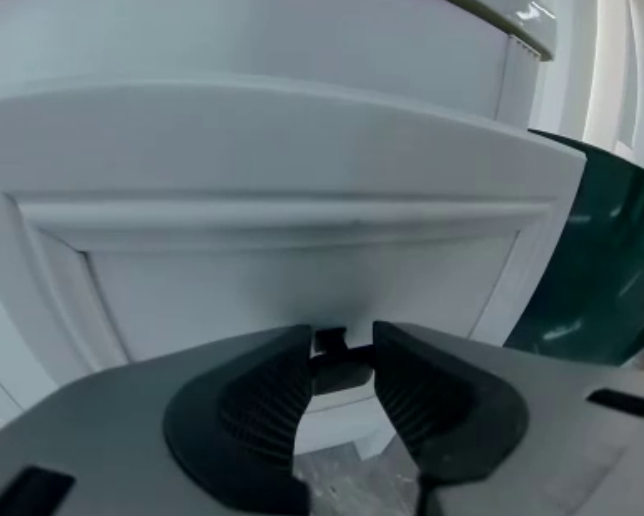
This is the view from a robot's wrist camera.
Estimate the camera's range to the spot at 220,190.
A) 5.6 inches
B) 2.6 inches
B
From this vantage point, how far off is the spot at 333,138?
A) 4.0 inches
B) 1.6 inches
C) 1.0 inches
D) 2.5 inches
D
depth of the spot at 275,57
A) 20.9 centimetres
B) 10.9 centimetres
B
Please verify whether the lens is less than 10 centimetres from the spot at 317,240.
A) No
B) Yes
B
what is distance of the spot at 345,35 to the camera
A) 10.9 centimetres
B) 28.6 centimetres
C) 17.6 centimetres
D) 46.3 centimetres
A
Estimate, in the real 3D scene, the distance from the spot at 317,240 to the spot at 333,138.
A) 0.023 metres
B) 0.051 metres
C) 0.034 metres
C
